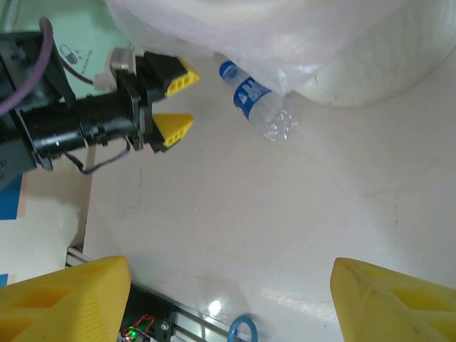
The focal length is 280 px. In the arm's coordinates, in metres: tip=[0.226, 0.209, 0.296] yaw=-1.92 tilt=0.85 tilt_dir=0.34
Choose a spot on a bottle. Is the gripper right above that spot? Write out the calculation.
Bottle: at (256, 100)
Where the gripper would land: (372, 231)
Offset right in the picture: about -0.117 m
Offset up in the picture: about 0.166 m
Picture right, in the arm's axes = (cos(yaw), sin(yaw)) = (cos(-1.92), sin(-1.92)) = (-0.342, -0.940)
Picture up, in the arm's axes = (-sin(yaw), cos(yaw)) = (0.940, -0.342)
Move = offset right * picture right + offset up * picture up = -0.117 * (-0.342, -0.940) + 0.166 * (0.940, -0.342) = (0.196, 0.053) m
New position = tip + move = (0.226, 0.209) + (0.196, 0.053) = (0.422, 0.262) m
Distance to move = sqrt(0.196^2 + 0.053^2) = 0.203 m
Lined up (within 0.02 m)? 0.203 >= 0.02, so no
